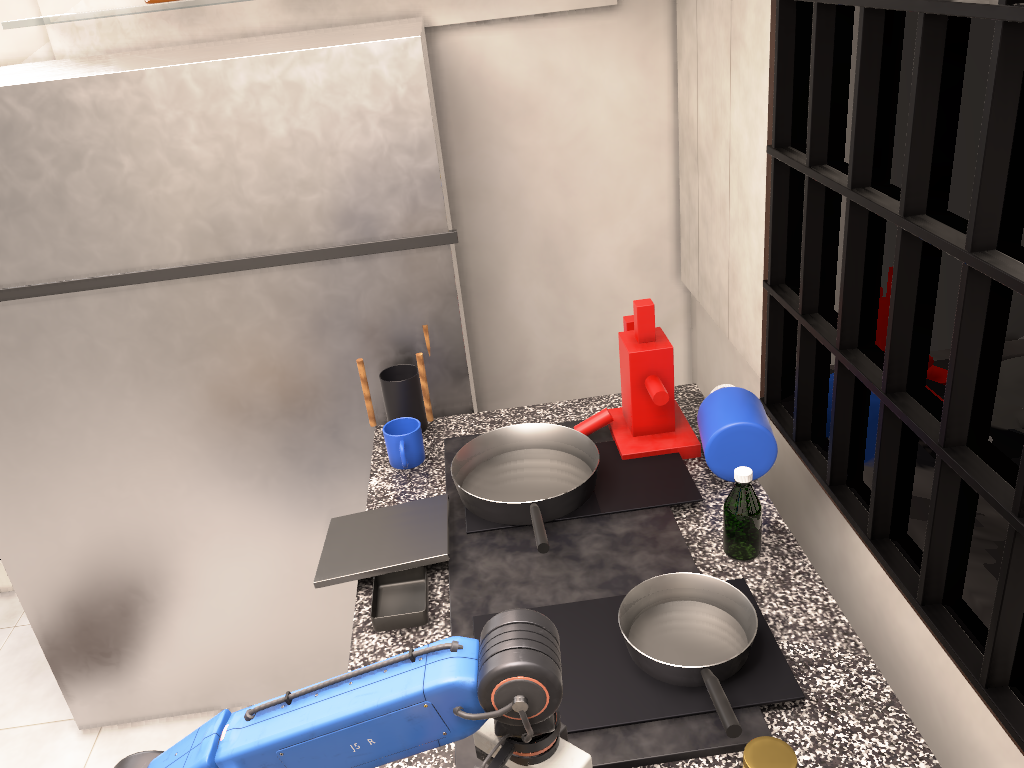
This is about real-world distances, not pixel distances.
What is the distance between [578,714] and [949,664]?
73.2 centimetres

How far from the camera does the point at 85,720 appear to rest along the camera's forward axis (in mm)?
2628

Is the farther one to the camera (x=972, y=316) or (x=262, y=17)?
(x=262, y=17)

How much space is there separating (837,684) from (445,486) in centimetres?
92.8

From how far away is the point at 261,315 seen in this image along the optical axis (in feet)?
6.923

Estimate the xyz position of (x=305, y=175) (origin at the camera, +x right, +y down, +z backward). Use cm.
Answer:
(-47.4, -47.9, -197.2)

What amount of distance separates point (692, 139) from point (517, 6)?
2.141 feet

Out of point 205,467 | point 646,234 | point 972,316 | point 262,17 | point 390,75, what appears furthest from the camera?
point 646,234

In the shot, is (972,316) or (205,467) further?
(205,467)

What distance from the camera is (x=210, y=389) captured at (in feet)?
7.166

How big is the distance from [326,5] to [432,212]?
0.898 m

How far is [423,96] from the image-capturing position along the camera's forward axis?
191.9 centimetres

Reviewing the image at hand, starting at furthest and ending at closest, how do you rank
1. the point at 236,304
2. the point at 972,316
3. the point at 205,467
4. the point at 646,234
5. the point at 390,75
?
1. the point at 646,234
2. the point at 205,467
3. the point at 236,304
4. the point at 390,75
5. the point at 972,316

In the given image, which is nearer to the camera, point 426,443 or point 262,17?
point 426,443

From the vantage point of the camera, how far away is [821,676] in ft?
4.411

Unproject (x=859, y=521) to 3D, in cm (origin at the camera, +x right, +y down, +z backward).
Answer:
(62.9, 24.9, -155.4)

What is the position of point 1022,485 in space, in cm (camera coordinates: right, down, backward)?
(62.4, 12.4, -104.9)

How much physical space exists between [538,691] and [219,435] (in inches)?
64.27

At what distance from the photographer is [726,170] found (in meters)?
2.316

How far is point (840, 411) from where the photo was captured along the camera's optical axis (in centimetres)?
158.6

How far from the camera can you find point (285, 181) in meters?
1.974

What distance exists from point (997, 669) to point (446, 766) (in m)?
0.788

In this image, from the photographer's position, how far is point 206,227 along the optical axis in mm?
2004
